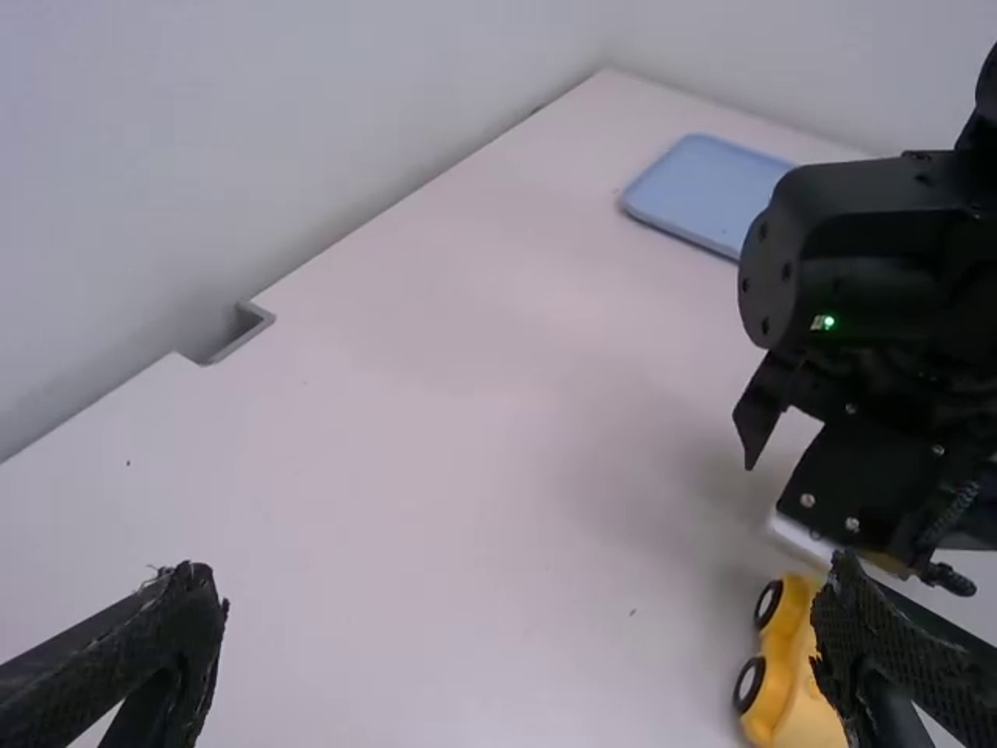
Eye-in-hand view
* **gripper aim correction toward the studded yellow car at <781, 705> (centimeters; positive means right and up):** 12.1, -17.8
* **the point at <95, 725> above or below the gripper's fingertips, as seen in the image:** below
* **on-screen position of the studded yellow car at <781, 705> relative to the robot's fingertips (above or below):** below
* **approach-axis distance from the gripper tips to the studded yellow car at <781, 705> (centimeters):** 10.9
